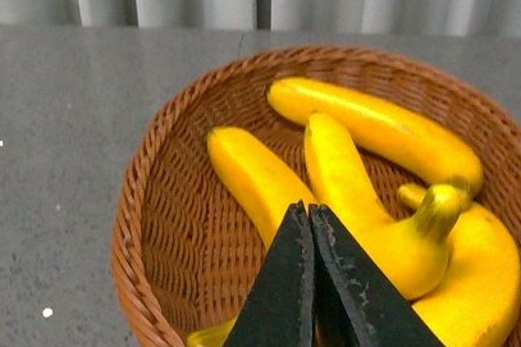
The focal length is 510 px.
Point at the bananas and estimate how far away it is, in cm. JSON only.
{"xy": [382, 126], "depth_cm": 38.3}
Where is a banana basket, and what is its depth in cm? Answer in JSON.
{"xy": [146, 260], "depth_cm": 26.3}
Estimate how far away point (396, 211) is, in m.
0.355
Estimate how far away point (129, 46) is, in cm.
60.6
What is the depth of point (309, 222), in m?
0.090
